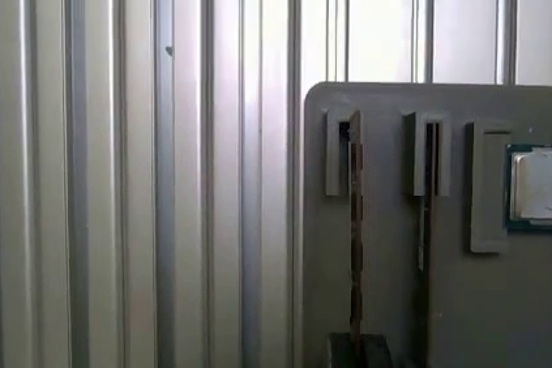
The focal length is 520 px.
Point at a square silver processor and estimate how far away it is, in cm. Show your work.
Pixel: (546, 178)
Endpoints: (545, 223), (547, 148)
Size in the image = sqrt((547 - 545)^2 + (223 - 148)^2) = 75 px
Actual size: about 3.3 cm
Distance = focal length * actual size / size in the image = 520 * 3.3 / 75 = 22.9 cm
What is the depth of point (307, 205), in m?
0.234
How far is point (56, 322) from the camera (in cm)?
23.7
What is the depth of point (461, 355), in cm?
23.9
